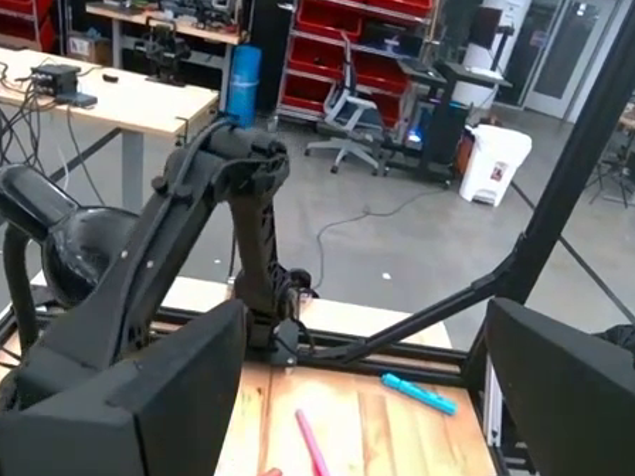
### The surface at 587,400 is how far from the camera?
Around 7 cm

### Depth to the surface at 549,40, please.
Around 474 cm

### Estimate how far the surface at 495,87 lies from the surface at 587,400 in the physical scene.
Around 412 cm

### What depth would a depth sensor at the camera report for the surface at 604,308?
Around 289 cm

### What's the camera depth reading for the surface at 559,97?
Around 500 cm

